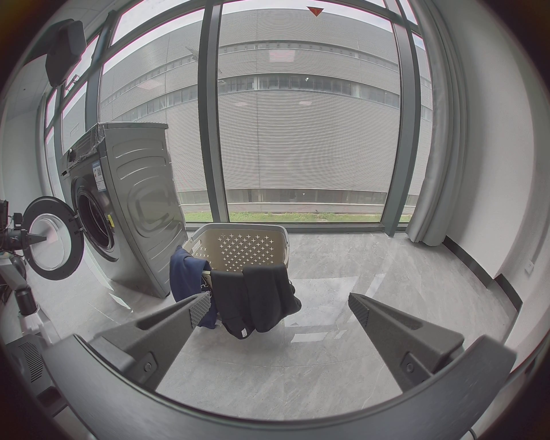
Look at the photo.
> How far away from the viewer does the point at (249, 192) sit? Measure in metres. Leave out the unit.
1.177
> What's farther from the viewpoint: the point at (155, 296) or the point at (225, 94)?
point at (225, 94)
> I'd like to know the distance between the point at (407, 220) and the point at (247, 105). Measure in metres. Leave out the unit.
1.765
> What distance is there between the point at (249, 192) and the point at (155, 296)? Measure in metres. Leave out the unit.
0.960
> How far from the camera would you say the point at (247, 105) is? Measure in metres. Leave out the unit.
0.871
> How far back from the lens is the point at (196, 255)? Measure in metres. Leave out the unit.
0.556
